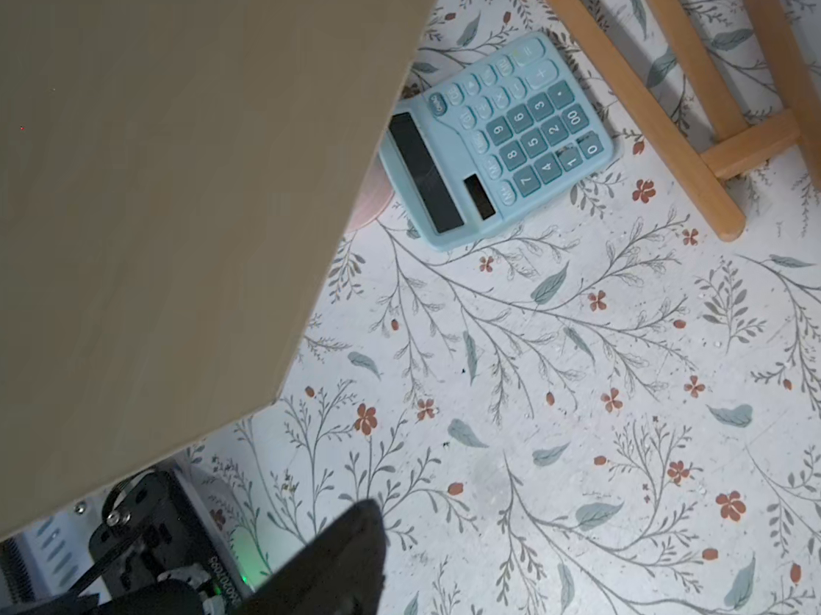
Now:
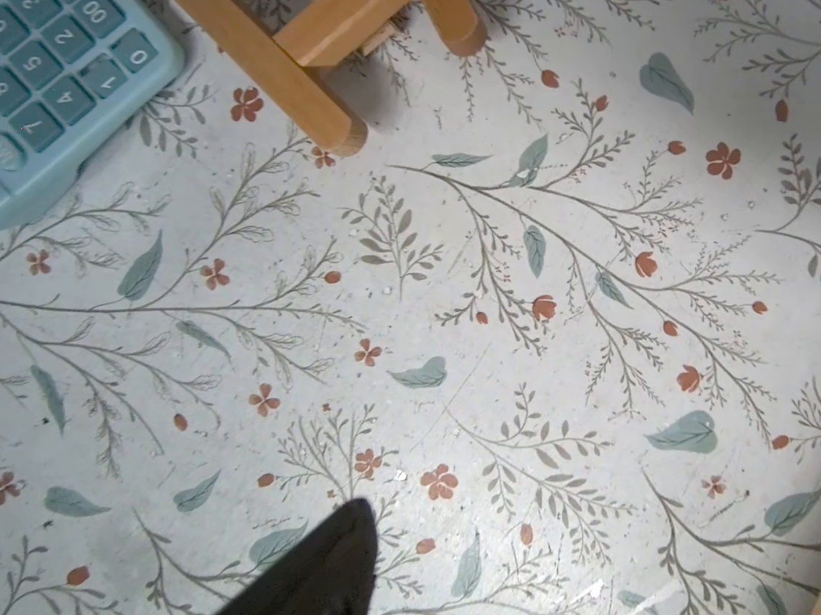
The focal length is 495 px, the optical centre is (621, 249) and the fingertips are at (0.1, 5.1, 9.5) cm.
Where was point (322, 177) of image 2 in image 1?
[685, 251]
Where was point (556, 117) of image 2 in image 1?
out of view
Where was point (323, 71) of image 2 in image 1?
[723, 182]
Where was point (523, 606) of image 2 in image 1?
out of view
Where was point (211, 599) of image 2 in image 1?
[540, 539]
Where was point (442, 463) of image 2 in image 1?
[736, 490]
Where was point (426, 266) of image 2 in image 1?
[750, 333]
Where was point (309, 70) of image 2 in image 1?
[719, 180]
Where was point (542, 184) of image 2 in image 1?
out of view
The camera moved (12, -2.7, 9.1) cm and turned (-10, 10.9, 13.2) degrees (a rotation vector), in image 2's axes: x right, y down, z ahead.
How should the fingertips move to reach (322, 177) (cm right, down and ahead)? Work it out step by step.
Match in image 1: (685, 251)
Lens distortion: small
Without the rotation = (685, 251) rotated by (10, -10.9, -13.2) degrees = (580, 161)
Parallax in x = 580 − 322 = 258 px
Pixels from centre = 580 − 621 = -41 px
Depth = (focal length × move right − pixels from centre × move ahead) ÷ parallax = (495 × 12 − (-41) × 9.1) ÷ 258 = (5940 − (-373.1)) ÷ 258 = 6313.1 ÷ 258 = 24.5 cm
Right of the camera ≈ -14.8 cm
Down from the camera ≈ -3.3 cm
Offset = (right, down, depth) − fingertips = (-14.8, -3.3, 24.5) − (0.1, 5.1, 9.5) = (-14.9, -8.4, 15.0) cm
Between the fingers? no
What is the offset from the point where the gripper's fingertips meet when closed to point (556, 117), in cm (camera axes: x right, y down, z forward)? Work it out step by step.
Match in image 1: out of view, so can't triangulate
Depth by eye ≈ 24.3 cm
Right of the camera ≈ -3.2 cm
Down from the camera ≈ -6.1 cm
Offset = (right, down, depth) − fingertips = (-3.2, -6.1, 24.3) − (0.1, 5.1, 9.5) = (-3.3, -11.2, 14.8) cm
Between the fingers? no
